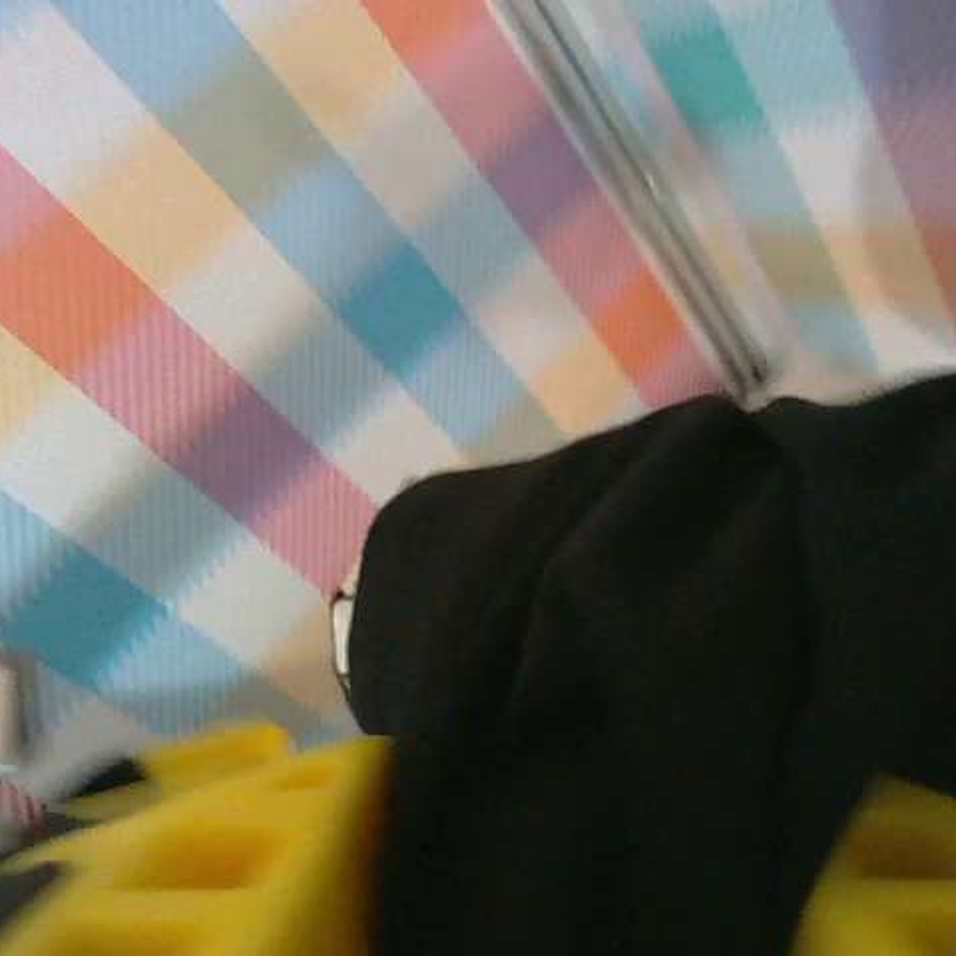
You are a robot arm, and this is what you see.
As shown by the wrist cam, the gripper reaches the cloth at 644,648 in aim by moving up.
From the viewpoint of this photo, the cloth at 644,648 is 3 inches away.
